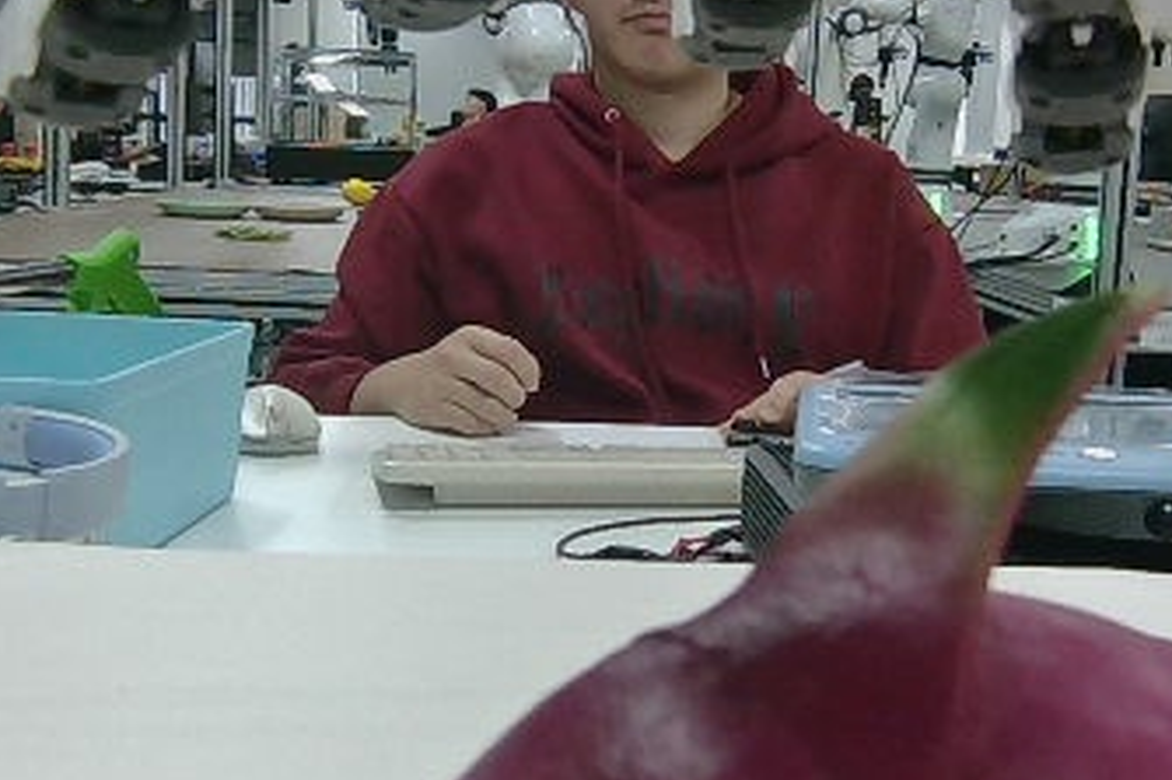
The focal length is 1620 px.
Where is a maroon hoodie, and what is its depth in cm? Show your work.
Position in the image: (662, 285)
Edges: (340, 259), (948, 237)
Size in the image = sqrt((948 - 340)^2 + (259 - 237)^2) = 608 px
Actual size ≈ 55.4 cm
Distance from the camera = focal length * actual size / size in the image = 1620 * 55.4 / 608 = 147.6 cm
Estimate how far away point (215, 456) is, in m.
0.90
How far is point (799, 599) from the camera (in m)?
0.16
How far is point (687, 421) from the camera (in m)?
1.38
